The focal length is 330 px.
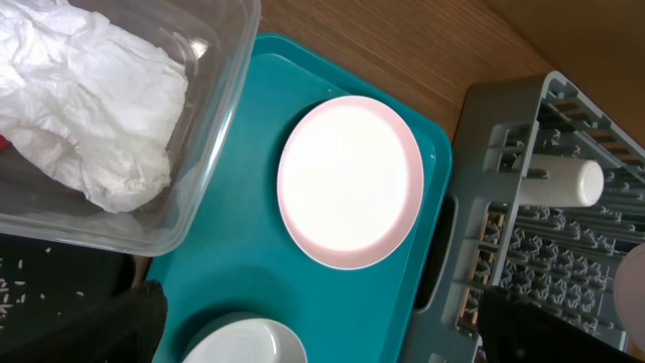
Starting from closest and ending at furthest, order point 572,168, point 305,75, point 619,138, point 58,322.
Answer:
point 58,322, point 305,75, point 572,168, point 619,138

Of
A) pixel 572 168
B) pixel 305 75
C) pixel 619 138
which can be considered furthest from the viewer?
pixel 619 138

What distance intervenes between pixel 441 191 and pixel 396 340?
7.71 inches

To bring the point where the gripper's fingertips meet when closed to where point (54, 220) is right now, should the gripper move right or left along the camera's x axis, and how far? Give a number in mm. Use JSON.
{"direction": "left", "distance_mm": 155}

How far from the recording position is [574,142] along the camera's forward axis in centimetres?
50.2

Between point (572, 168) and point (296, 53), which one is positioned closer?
point (296, 53)

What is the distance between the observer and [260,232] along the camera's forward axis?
33.0cm

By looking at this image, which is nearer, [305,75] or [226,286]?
[226,286]

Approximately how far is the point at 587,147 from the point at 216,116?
0.568m

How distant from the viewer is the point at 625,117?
2.049 feet

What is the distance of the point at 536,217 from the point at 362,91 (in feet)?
1.053

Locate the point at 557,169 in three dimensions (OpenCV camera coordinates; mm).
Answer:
(292, -16, 406)

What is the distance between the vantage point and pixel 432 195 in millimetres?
424

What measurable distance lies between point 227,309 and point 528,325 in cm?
29.7

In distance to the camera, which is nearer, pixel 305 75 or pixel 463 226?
pixel 305 75

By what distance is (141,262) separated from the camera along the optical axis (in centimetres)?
27.9

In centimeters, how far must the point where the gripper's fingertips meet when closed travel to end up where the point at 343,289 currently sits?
29.8

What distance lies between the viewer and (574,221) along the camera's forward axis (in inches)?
23.76

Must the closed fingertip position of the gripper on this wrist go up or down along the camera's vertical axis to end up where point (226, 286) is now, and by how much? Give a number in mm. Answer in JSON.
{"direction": "down", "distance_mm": 67}

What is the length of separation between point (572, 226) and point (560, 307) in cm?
14.0

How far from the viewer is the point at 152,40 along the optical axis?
26.9cm

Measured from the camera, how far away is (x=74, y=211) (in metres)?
0.251

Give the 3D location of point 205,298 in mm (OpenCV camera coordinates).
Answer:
(-113, 110, 308)

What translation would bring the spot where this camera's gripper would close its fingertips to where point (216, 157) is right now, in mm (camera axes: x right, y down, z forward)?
(-66, -49, 109)

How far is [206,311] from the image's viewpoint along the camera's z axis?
0.309m

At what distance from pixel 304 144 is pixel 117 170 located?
0.169 meters

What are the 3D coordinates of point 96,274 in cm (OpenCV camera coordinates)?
(-18.7, 7.5, 26.5)
